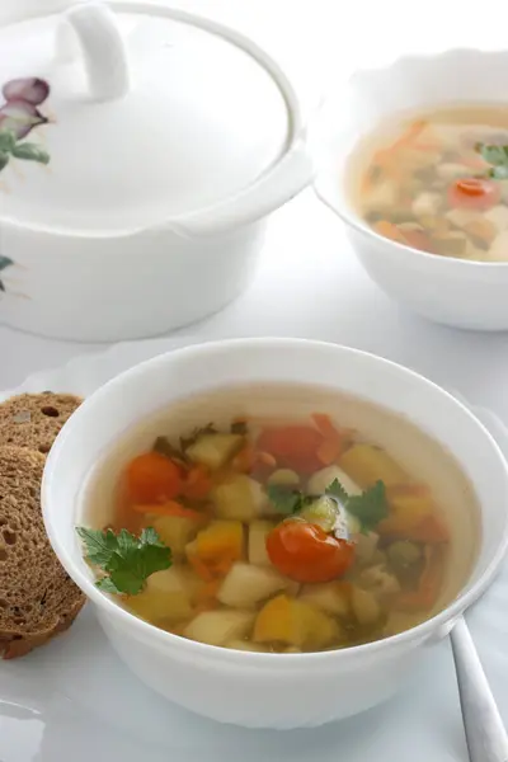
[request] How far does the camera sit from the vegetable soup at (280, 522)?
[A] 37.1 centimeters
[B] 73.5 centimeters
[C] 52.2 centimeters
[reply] [C] 52.2 centimeters
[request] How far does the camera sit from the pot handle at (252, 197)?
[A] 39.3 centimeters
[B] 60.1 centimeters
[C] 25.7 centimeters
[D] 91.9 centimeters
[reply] [B] 60.1 centimeters
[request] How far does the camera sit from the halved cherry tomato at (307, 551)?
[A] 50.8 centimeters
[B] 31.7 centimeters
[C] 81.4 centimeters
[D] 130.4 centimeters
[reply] [A] 50.8 centimeters
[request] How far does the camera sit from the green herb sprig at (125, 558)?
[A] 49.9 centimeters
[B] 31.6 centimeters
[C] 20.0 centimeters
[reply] [A] 49.9 centimeters
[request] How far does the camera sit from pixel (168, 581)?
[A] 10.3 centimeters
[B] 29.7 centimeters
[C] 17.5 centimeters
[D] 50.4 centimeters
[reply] [D] 50.4 centimeters
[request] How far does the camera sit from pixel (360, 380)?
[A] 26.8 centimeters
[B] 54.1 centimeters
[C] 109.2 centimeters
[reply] [B] 54.1 centimeters
